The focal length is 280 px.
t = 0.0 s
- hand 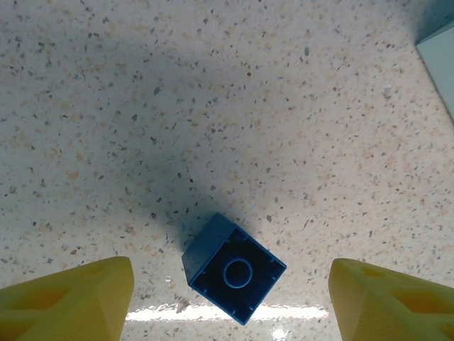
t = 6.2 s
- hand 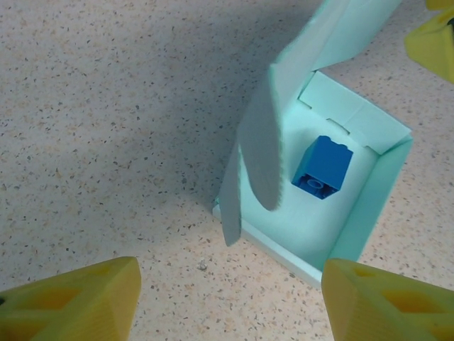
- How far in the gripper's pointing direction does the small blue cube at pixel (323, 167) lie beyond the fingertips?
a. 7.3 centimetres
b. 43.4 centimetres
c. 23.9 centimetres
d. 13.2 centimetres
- d
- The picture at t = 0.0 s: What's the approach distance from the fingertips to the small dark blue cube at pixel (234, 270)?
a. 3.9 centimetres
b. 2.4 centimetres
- b
